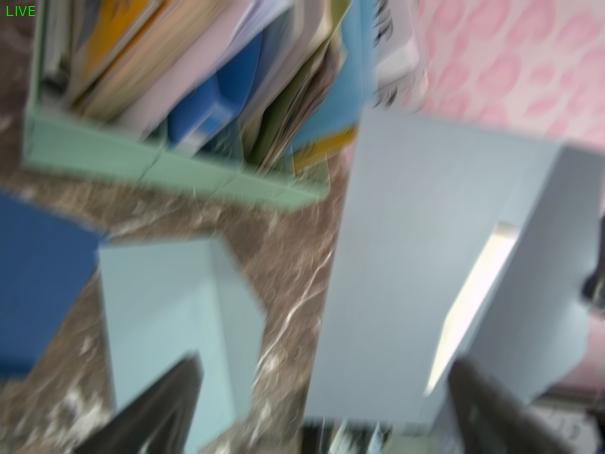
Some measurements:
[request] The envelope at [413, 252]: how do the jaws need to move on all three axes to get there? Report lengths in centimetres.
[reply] right 4.7 cm; up 1.5 cm; forward 5.3 cm
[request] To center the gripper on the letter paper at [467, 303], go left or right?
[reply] right
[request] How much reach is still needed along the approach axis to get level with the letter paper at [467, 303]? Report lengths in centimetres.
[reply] approximately 5.2 cm
